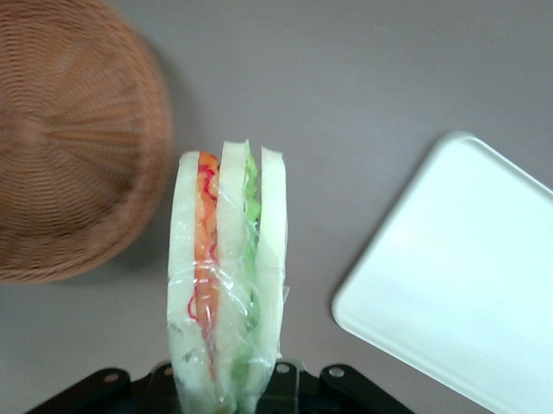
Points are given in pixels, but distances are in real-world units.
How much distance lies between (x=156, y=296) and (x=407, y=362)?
1.041ft

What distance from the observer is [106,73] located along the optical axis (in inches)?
13.07

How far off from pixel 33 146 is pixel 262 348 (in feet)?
1.172

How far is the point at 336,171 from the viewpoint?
0.372 metres

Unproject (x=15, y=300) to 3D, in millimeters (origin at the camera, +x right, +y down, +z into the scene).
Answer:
(-302, 103, 382)

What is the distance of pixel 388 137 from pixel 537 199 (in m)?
0.192

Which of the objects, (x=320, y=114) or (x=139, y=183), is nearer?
(x=139, y=183)

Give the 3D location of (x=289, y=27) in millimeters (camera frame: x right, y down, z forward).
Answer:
(10, -190, 343)

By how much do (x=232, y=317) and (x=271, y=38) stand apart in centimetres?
32.0

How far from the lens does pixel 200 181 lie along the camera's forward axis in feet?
0.377

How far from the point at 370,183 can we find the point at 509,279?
21.1cm

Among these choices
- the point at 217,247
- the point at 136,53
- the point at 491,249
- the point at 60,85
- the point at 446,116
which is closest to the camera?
the point at 217,247

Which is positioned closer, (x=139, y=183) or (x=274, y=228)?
(x=274, y=228)

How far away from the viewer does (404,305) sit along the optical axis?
1.317ft

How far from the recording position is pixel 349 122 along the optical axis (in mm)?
363

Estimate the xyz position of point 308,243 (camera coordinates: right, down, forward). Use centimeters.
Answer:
(3.4, 3.7, 38.7)

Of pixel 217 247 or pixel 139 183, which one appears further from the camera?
pixel 139 183

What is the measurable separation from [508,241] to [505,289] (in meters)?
0.061

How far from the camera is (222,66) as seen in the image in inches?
13.64

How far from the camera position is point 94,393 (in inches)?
3.81

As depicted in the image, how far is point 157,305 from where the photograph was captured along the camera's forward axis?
1.283 ft

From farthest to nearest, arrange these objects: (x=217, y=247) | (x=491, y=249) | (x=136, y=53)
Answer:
(x=491, y=249), (x=136, y=53), (x=217, y=247)

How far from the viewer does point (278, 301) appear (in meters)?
0.113
